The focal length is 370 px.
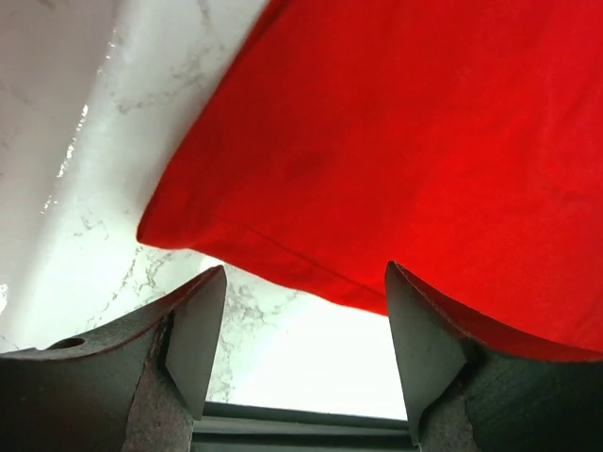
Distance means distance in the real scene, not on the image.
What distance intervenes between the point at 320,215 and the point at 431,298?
99 mm

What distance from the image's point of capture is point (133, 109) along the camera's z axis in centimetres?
14.5

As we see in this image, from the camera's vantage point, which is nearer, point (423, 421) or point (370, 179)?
point (423, 421)

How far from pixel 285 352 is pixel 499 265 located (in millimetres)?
163

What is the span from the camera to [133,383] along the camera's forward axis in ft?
0.23

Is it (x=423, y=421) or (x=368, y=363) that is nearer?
(x=423, y=421)

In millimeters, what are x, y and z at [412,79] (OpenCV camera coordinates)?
(50, -70, 175)

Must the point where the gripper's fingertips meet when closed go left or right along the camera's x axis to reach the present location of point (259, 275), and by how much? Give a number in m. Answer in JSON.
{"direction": "left", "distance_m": 0.024}

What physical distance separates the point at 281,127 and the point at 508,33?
0.401 ft

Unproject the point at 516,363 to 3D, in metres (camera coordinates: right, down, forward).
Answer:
(0.031, 0.020, 0.055)

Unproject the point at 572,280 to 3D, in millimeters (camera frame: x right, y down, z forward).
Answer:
(218, 43, 299)

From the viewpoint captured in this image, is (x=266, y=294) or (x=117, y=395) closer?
(x=117, y=395)

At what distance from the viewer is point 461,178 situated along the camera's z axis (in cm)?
21.3

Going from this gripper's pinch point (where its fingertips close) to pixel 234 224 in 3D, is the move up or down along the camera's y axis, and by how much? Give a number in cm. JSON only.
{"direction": "up", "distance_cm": 2.0}

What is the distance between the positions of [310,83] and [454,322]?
119 mm

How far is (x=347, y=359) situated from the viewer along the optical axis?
0.844 ft

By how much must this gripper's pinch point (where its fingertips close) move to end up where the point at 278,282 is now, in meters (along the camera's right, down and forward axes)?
(-0.014, 0.012, 0.057)

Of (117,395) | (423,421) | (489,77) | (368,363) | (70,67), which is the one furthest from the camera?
(368,363)

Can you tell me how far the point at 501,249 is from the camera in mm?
254

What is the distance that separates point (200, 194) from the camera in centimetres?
16.7

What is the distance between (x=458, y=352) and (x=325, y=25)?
0.14 m

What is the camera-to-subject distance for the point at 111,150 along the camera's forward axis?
0.488ft

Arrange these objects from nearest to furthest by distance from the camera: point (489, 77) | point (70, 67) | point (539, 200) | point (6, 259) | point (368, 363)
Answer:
point (70, 67) < point (6, 259) < point (489, 77) < point (539, 200) < point (368, 363)

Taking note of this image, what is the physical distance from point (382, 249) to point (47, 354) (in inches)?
7.09

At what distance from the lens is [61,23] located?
126mm

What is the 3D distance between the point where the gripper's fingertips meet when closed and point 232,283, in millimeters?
63

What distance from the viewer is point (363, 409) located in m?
0.29
